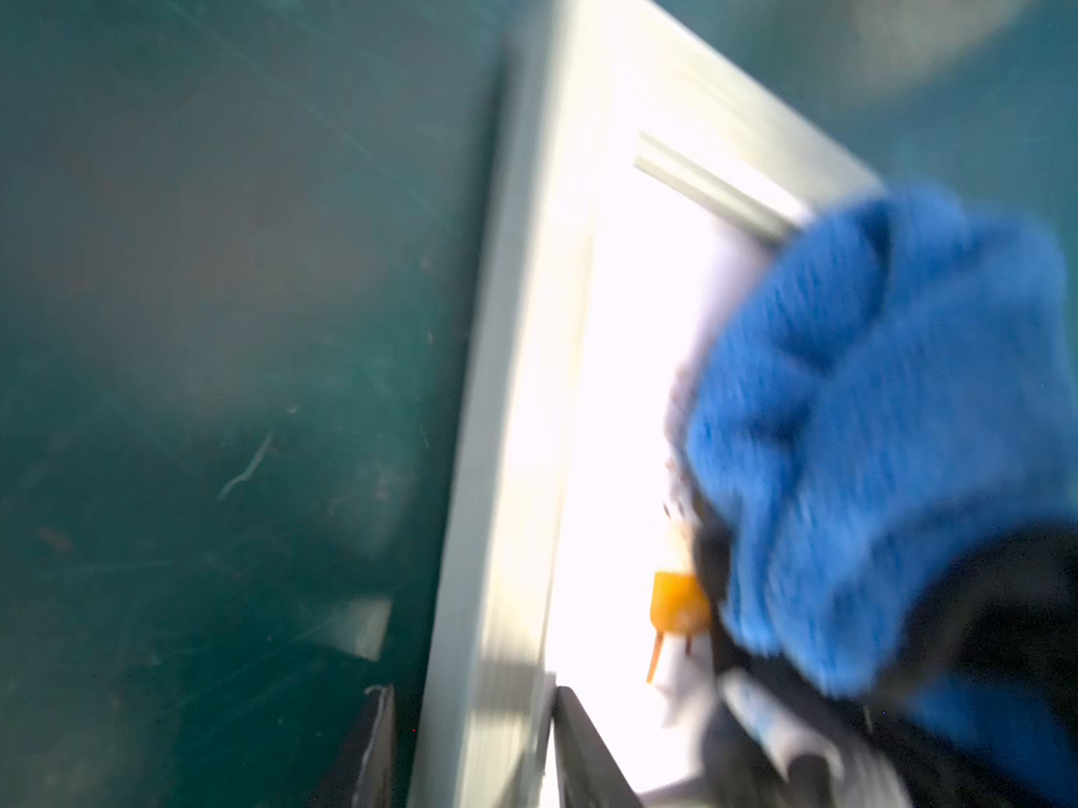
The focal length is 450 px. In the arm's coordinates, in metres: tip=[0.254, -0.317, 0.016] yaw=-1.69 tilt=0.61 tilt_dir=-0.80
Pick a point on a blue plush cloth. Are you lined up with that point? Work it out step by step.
Blue plush cloth: pixel (886, 435)
Spot straight below the gripper: (475, 674)
Error right in the picture ≈ 0.067 m
Error up in the picture ≈ 0.046 m
Picture right, in the arm's axes = (cos(yaw), sin(yaw)) = (cos(-1.69), sin(-1.69)) = (-0.119, -0.993)
Picture up, in the arm's axes = (-sin(yaw), cos(yaw)) = (0.993, -0.119)
Move = error right · picture right + error up · picture up = 0.067 · (-0.119, -0.993) + 0.046 · (0.993, -0.119) = (0.038, -0.072) m
Target = tip + move = (0.254, -0.317) + (0.038, -0.072) = (0.292, -0.389) m
Distance to move = √(0.038² + (-0.072)²) = 0.081 m
Lined up (within 0.02 m)? 0.081 ≥ 0.02, so no
